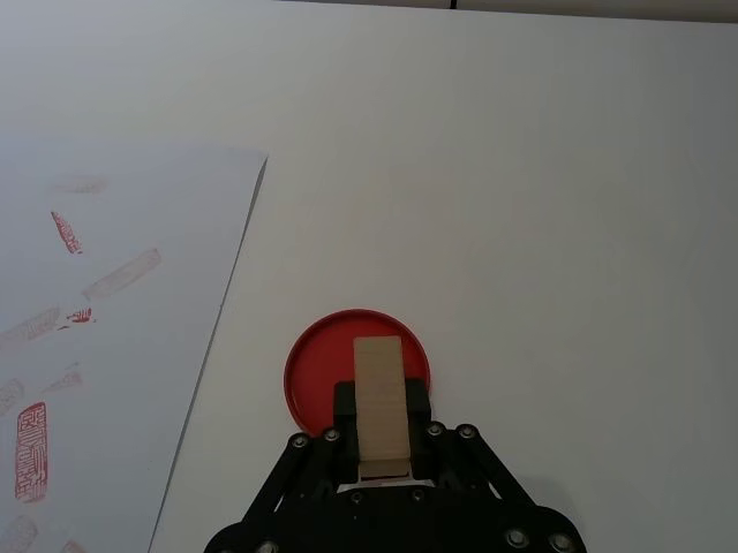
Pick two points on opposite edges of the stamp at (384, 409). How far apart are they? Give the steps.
Physical span ≈ 1.8 cm
Endpoints: (355, 410), (406, 409)
Apparent span = √((406 - 355)² + (410 - 409)²) = 51 px
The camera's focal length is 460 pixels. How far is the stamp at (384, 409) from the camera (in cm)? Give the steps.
Depth = focal length × physical span / apparent span = 460 × 1.8 / 51 = 16.2 cm
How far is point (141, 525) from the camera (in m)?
0.19
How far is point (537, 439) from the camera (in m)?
0.20
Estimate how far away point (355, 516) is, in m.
0.11
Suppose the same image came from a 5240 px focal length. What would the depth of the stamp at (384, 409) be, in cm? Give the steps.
Depth = focal length × physical span / apparent span = 5240 × 1.8 / 51 = 184.9 cm
